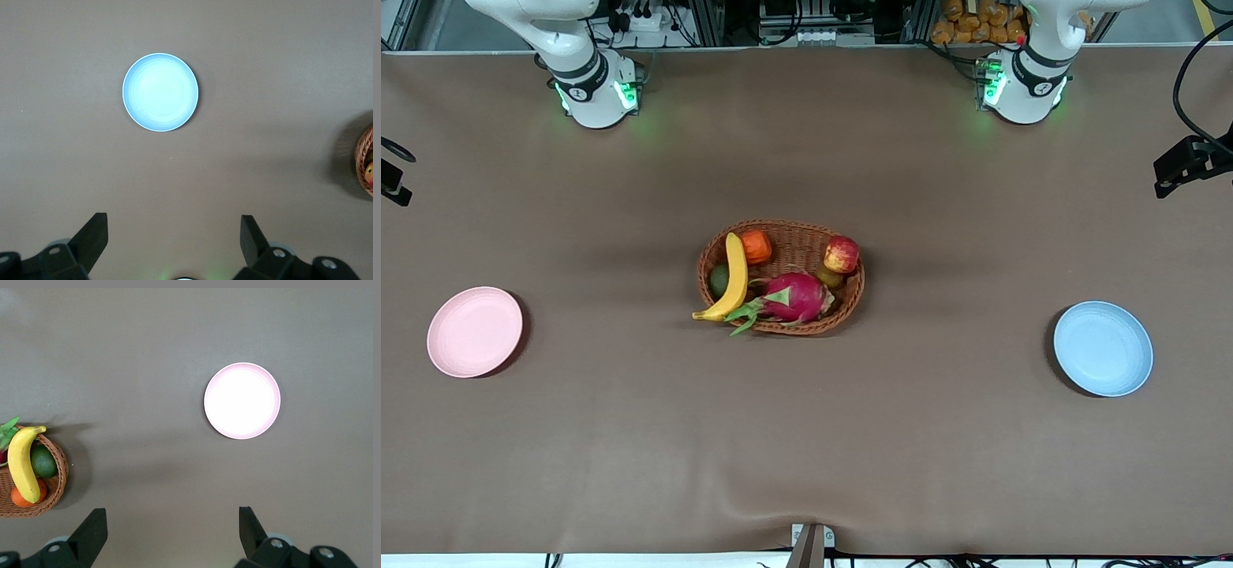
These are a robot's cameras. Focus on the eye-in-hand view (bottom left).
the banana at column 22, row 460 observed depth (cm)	52.9
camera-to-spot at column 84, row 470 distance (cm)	63.7
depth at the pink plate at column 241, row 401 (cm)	59.0
